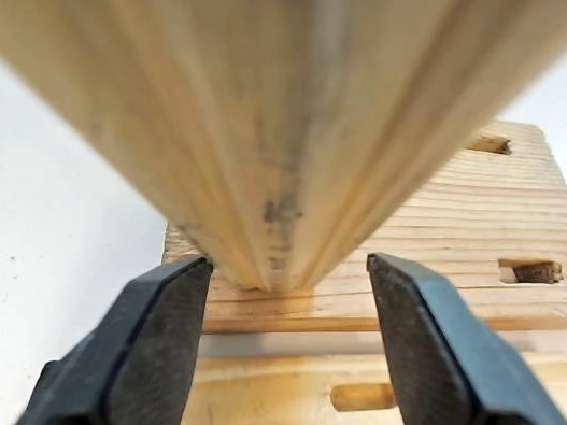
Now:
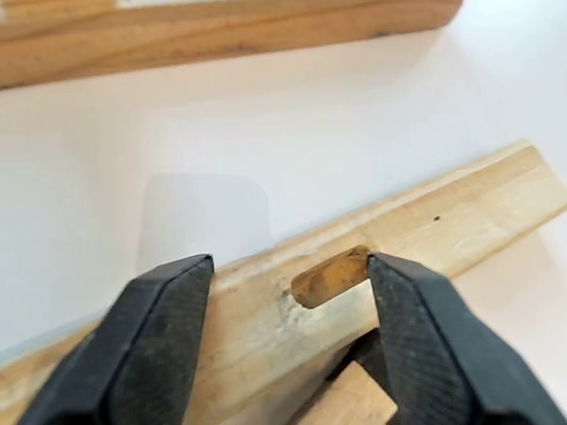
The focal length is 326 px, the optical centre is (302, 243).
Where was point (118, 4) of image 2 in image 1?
[310, 311]
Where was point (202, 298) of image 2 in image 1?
on the gripper
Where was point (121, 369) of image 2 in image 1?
on the gripper
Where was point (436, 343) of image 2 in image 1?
on the gripper
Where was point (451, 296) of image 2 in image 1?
on the gripper
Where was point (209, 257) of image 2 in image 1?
on the gripper
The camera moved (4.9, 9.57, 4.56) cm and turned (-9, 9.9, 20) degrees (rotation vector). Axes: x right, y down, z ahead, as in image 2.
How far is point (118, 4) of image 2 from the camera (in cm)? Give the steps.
Same point in image 1: (310, 311)
Lens distortion: small
With the camera's turn undone = (310, 311) rotated by (9, -9.9, -20) degrees = (269, 263)
Parallax in y = 263 − 4 = 259 px
Pixels from centre = 263 − 243 = 20 px
Depth = (focal length × move down − pixels from centre × move ahead) / parallax = (326 × 9.57 − 20 × 4.56) / 259 = (3119.82 − 91.2) / 259 = 3028.62 / 259 = 11.7 cm
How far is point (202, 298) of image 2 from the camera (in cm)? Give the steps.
Same point in image 1: it moves with the camera, so can't triangulate
Estimated depth ≈ 9.0 cm
